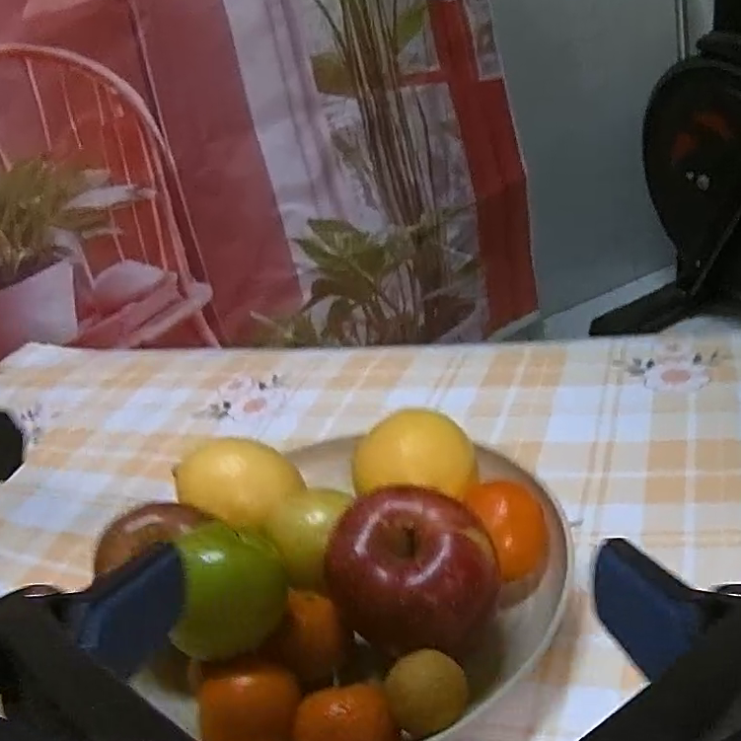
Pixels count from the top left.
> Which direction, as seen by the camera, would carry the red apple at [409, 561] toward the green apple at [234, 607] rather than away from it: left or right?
left
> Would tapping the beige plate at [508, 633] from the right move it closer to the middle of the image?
yes
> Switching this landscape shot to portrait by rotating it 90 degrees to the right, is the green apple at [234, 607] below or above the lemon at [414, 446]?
above
